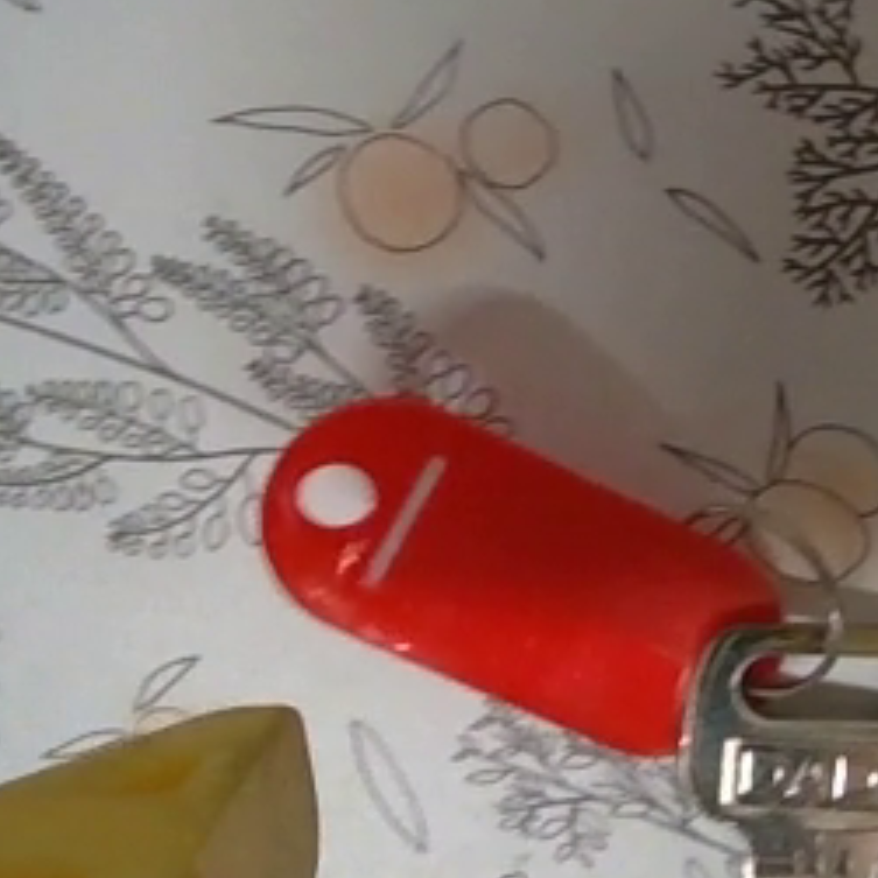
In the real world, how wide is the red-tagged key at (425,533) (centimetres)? 2.1
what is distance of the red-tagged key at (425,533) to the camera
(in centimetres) 11.6
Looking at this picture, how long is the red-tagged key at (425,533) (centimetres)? 4.1
